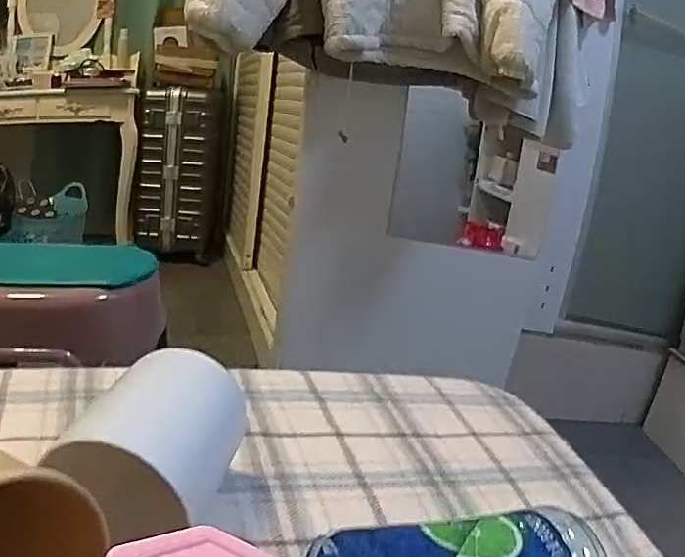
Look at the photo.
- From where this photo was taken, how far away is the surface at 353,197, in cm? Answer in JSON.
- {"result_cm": 125.8}
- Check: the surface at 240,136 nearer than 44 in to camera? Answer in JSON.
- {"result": false}
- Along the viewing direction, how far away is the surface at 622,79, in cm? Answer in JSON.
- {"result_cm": 140.4}
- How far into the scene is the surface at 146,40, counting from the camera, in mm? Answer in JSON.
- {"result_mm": 2409}
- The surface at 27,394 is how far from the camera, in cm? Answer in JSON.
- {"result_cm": 34.4}
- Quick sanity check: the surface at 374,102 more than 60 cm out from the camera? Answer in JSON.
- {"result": true}
